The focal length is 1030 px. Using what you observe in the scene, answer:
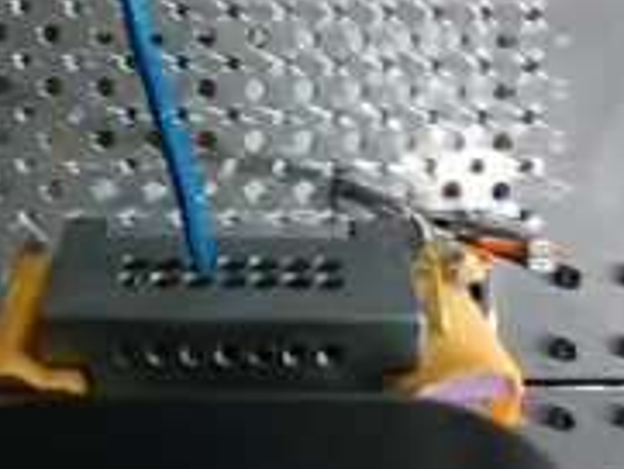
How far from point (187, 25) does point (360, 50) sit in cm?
7.0

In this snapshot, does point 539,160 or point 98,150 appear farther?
point 539,160

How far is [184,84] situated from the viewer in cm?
41.2

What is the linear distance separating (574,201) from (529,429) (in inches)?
3.89

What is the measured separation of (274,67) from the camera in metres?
0.417

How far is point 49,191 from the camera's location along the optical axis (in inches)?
16.18

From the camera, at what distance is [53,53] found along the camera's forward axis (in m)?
0.402

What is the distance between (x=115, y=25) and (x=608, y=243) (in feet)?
0.734

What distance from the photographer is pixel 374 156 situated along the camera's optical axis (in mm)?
428

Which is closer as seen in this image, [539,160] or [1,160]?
[1,160]

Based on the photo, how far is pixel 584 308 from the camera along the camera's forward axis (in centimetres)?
45.1

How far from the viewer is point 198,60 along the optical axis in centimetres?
41.2

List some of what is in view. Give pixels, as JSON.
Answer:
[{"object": "blue cable", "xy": [136, 22]}, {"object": "grey connector block", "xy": [218, 315]}]

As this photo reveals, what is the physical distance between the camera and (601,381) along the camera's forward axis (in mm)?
460

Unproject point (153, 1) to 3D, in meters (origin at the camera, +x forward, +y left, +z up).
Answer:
(0.406, 0.062, 0.092)

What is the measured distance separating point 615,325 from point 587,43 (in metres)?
0.120

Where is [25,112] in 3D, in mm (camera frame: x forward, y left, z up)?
(406, 114, 49)
